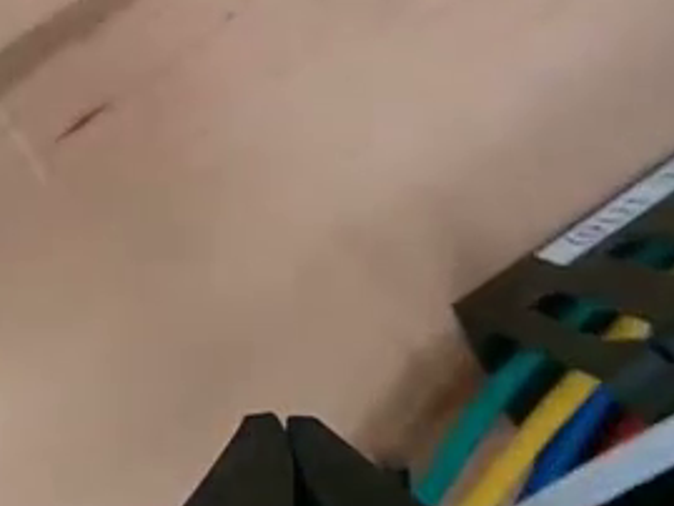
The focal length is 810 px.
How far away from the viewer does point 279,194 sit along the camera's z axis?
125mm

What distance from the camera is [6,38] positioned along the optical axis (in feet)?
0.35

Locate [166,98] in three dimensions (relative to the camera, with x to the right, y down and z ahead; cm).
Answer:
(-2.5, -2.2, 11.7)

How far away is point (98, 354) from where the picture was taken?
11.9cm

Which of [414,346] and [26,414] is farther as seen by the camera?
[414,346]

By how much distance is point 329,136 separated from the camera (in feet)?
0.41

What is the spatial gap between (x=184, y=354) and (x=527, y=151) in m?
0.06

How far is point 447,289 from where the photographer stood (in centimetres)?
13.8

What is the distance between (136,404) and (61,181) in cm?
3.6

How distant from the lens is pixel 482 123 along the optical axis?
0.14 m

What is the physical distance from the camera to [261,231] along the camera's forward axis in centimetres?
12.5

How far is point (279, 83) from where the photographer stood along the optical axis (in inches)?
4.81

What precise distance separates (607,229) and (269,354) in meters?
0.06

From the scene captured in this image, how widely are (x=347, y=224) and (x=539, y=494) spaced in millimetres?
49

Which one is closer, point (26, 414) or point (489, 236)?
point (26, 414)

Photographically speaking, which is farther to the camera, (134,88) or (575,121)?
(575,121)

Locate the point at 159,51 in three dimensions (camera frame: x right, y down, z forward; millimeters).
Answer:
(-25, -29, 115)

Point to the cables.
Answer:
(544,419)
